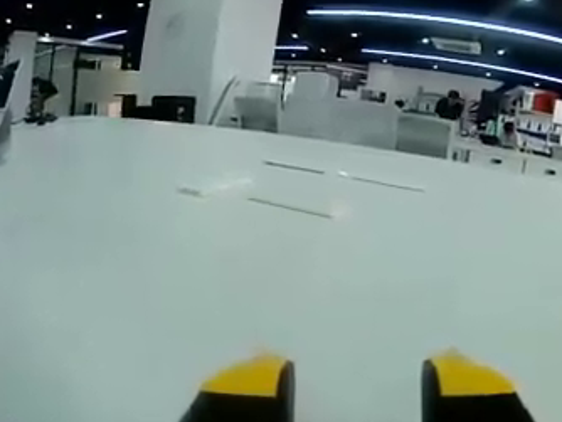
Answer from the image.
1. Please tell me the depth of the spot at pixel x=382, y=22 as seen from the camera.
From the viewpoint of this photo, the spot at pixel x=382, y=22 is 498.3 centimeters away.
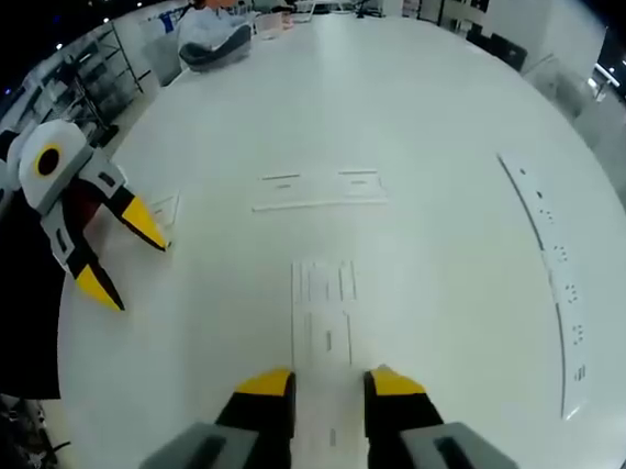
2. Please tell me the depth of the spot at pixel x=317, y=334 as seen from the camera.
From the viewpoint of this photo, the spot at pixel x=317, y=334 is 13.0 centimeters away.
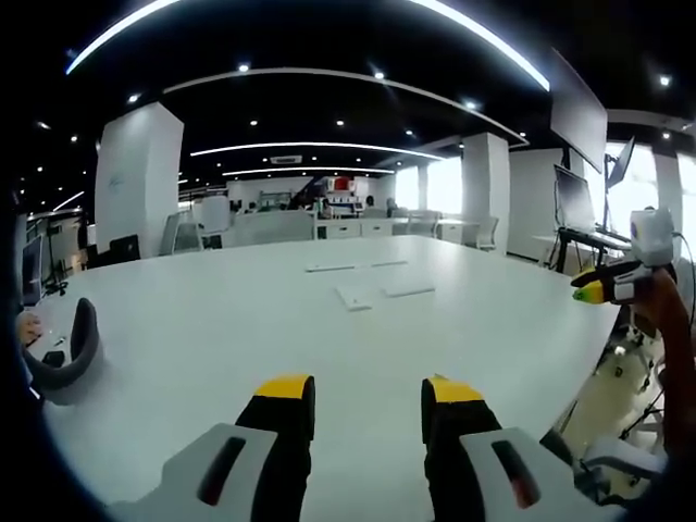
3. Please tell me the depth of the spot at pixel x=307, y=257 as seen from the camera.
From the viewpoint of this photo, the spot at pixel x=307, y=257 is 77.7 centimeters away.
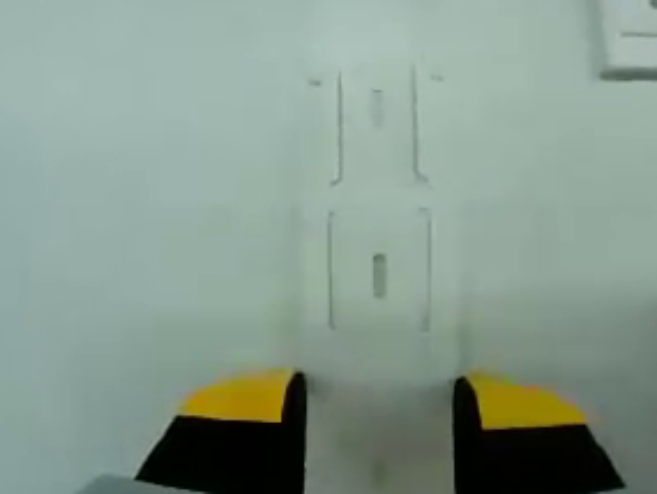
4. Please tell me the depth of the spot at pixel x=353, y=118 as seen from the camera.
From the viewpoint of this photo, the spot at pixel x=353, y=118 is 13.0 centimeters away.
